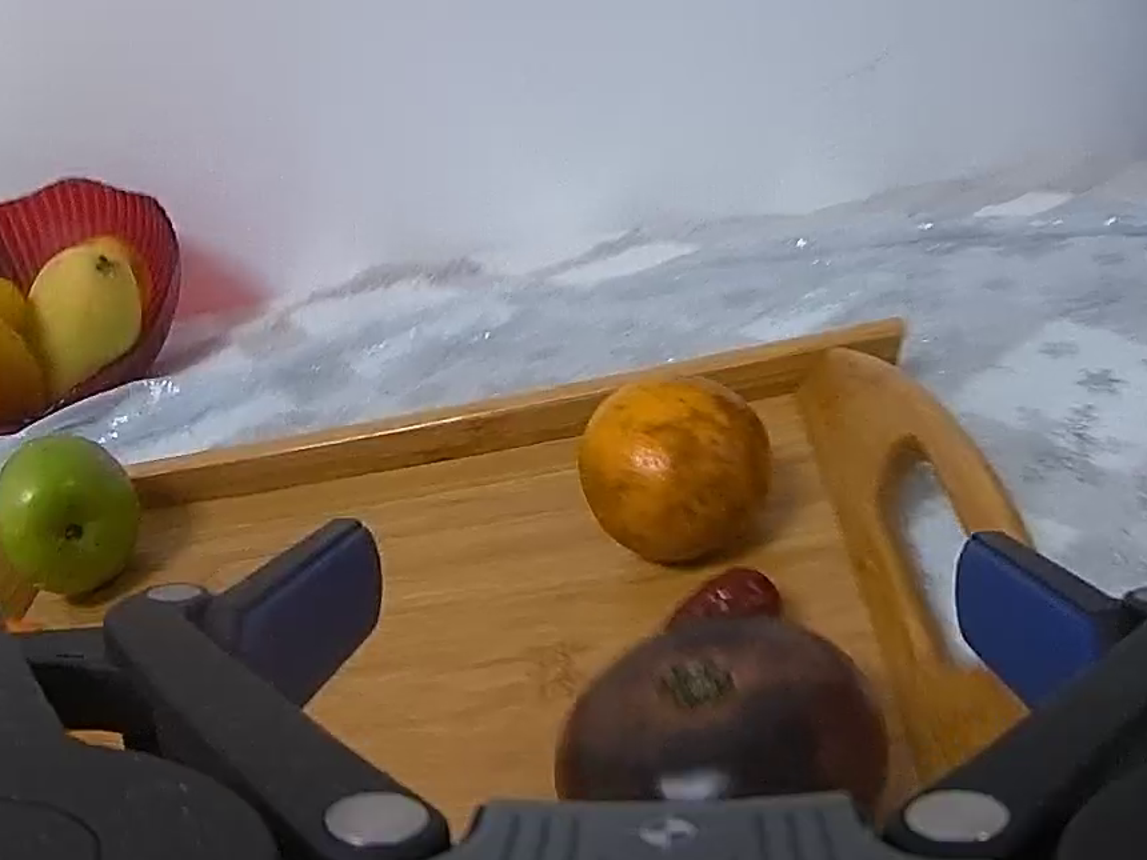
Query: With pixel x growing to the right, is the x of the large yellowish orange near <671, 458> minus the x of the apple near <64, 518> negative or positive?
1. negative
2. positive
Result: 2. positive
Query: Someone faces the lens and wants the large yellowish orange near <671, 458>. Starting from the apple, which way should they reach, their right or left?
1. right
2. left
Result: 2. left
